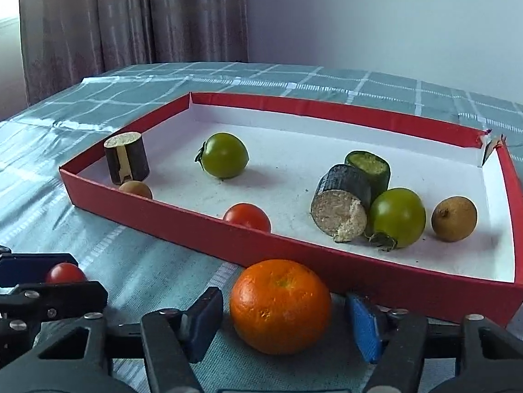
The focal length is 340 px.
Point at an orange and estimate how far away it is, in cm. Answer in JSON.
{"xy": [278, 301], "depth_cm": 12.2}
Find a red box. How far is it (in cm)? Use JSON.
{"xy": [446, 150], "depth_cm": 28.4}
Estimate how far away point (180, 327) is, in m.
0.093
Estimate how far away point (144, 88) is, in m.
0.515
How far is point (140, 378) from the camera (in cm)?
13.2
